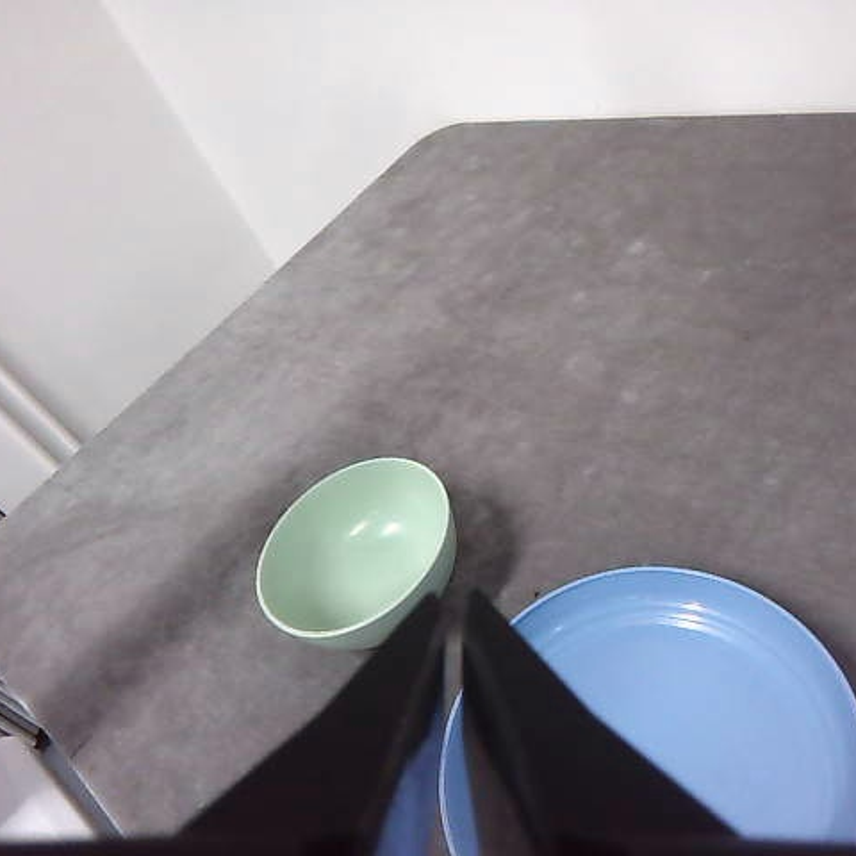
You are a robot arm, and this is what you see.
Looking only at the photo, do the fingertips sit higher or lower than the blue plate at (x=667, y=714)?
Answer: higher
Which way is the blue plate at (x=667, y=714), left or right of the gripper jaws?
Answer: right
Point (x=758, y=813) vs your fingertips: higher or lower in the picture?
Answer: lower
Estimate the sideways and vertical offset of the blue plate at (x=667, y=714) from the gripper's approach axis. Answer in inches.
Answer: right by 4.3 inches and down by 8.3 inches
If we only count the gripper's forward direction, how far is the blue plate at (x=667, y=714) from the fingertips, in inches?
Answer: 8.8 inches
